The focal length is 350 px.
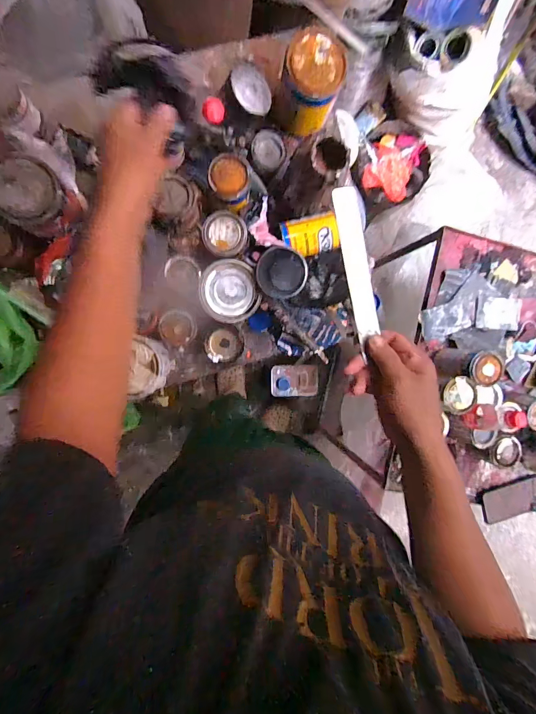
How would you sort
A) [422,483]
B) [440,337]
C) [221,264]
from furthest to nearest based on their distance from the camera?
[440,337] → [221,264] → [422,483]

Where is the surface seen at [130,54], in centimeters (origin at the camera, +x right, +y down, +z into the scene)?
(-12.7, -27.8, 32.4)

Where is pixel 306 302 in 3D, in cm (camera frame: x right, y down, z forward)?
(7.8, -11.0, 71.0)

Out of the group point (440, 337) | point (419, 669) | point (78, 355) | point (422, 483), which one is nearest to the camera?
point (419, 669)

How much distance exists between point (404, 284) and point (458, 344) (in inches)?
12.37

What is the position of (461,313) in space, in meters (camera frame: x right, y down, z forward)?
(0.432, -0.097, 0.786)

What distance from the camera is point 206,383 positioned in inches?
56.72

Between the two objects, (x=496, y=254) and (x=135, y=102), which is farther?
(x=496, y=254)

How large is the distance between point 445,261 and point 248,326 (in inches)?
18.54

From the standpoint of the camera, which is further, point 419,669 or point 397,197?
point 397,197

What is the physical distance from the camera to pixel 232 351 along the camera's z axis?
662 millimetres

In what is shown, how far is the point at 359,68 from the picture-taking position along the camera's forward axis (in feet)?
3.51

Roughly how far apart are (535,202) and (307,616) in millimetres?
2043

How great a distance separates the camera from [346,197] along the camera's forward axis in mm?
387

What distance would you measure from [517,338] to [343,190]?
68.0cm

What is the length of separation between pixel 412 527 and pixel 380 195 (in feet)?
4.23

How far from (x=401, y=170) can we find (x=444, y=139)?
11.24 inches

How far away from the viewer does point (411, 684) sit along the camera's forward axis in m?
0.23

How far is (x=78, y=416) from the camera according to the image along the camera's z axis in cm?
33.8

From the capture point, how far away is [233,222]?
576 mm

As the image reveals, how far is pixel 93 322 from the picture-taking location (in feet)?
1.13

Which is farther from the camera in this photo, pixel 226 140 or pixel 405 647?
pixel 226 140

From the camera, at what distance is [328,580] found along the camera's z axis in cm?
29.6
